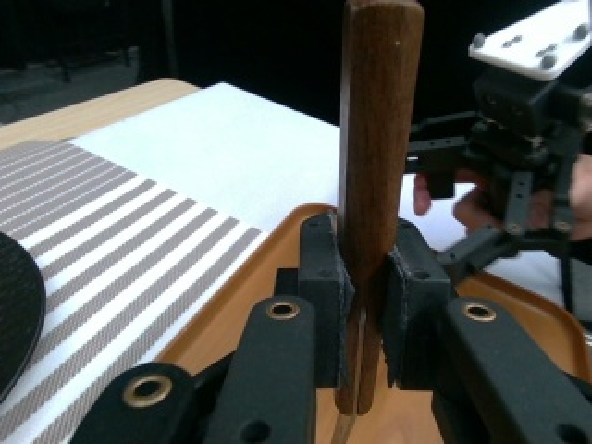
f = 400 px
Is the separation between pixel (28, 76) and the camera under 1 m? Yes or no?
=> no
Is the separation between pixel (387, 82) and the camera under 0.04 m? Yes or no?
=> no
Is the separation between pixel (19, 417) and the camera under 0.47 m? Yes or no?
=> yes
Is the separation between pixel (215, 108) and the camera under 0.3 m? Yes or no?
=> no
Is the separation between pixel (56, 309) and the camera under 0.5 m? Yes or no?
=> yes
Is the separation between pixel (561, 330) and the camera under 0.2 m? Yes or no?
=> no
